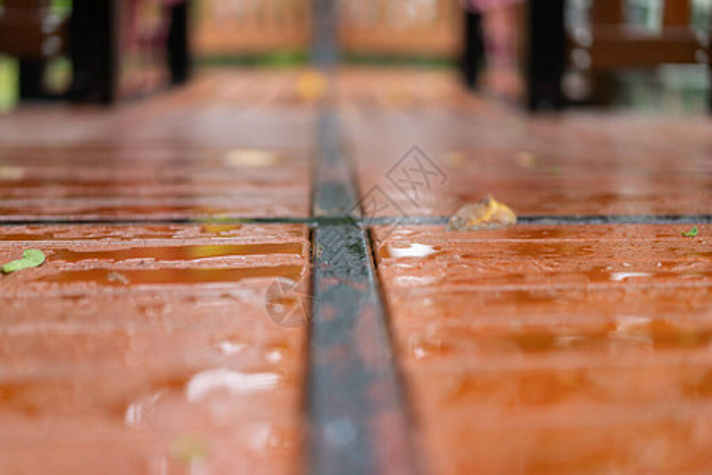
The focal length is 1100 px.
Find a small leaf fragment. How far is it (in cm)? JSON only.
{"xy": [483, 216], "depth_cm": 58.8}
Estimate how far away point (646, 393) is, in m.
0.39
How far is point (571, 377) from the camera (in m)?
0.40
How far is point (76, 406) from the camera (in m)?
0.38
